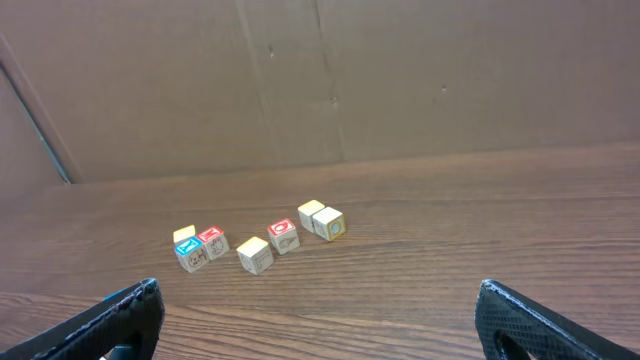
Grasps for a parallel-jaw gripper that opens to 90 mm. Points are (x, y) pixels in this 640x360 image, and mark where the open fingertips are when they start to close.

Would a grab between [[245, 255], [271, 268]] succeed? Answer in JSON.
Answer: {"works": true}

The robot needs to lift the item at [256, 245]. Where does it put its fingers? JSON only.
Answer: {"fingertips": [[234, 262], [283, 261]]}

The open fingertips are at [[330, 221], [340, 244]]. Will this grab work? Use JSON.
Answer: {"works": false, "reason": "finger_hits_object"}

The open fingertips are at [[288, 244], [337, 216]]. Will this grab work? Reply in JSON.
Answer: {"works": false, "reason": "blocked"}

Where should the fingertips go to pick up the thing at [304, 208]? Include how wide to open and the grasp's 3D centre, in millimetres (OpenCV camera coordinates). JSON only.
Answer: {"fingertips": [[297, 220], [333, 241]], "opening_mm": 82, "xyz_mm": [-4, 71, 445]}

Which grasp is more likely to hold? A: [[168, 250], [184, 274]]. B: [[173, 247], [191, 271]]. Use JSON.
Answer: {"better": "B", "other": "slips"}

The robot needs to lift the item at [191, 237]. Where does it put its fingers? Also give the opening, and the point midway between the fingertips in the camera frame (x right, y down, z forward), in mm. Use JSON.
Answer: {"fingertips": [[173, 260], [228, 235]], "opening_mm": 80, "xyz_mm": [-165, 99, 462]}

